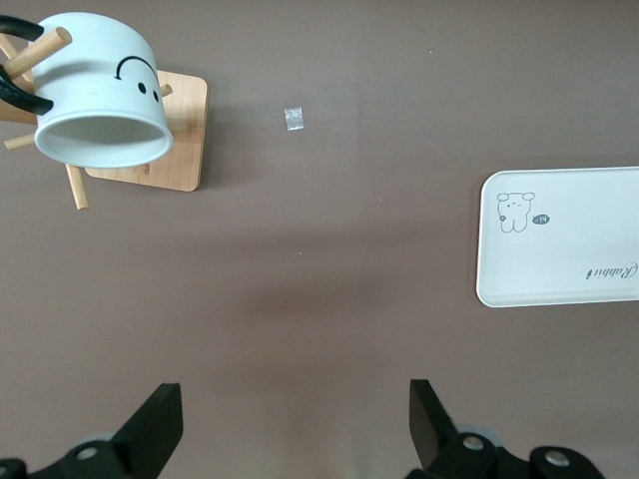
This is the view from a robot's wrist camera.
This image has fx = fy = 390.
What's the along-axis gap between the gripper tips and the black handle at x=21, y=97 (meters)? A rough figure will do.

0.10

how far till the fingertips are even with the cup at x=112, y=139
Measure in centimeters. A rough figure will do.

18

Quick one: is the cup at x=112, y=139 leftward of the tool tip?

Yep

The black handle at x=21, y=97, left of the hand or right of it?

left

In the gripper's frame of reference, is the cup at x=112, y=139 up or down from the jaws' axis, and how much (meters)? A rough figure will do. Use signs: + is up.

0.14

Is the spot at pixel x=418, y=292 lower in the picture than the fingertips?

Nope

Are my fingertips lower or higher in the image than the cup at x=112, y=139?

Lower

